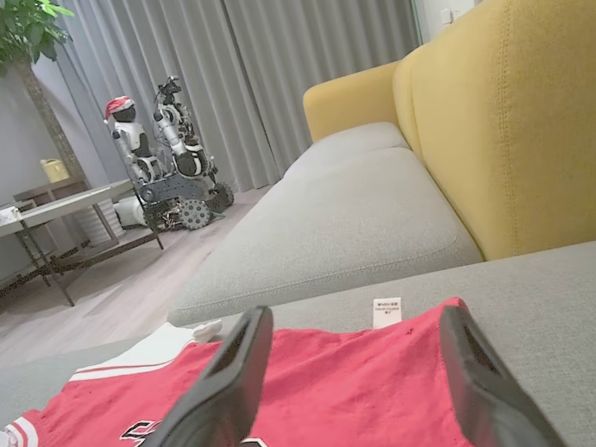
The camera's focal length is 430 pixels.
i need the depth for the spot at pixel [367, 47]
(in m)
3.55 m
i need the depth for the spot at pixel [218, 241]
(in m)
2.58 m
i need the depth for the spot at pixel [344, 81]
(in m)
2.89 m
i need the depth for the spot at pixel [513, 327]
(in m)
0.33 m
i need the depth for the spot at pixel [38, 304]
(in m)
2.44 m
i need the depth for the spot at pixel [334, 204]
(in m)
0.99 m
